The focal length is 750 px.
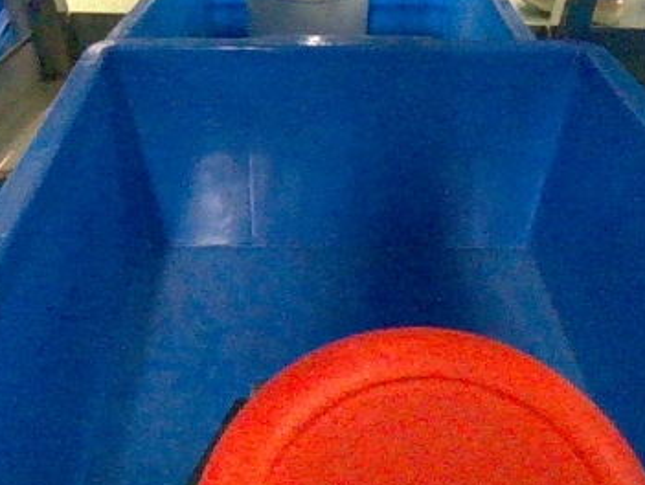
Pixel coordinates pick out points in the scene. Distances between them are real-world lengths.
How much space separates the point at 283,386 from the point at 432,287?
1.677 ft

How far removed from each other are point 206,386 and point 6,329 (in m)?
0.19

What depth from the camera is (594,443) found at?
0.212 feet

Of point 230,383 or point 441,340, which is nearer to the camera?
point 441,340

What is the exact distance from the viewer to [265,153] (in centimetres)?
56.0

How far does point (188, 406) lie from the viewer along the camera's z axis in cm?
47.1

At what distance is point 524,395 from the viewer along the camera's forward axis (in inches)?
2.56

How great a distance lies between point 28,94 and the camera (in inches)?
35.98

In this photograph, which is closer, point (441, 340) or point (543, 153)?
point (441, 340)

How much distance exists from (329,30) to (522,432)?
80.2cm

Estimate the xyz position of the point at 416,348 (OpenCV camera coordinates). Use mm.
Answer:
(8, 9, 66)

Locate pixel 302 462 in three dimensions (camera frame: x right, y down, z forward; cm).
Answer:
(-0.2, 1.9, 6.3)

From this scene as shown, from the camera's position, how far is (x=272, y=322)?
1.769 ft

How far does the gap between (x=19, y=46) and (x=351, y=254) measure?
22.13 inches

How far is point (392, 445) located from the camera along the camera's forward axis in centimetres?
6.3

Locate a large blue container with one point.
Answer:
(300, 81)

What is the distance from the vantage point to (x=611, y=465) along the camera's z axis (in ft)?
0.21

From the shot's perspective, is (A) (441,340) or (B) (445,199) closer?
(A) (441,340)
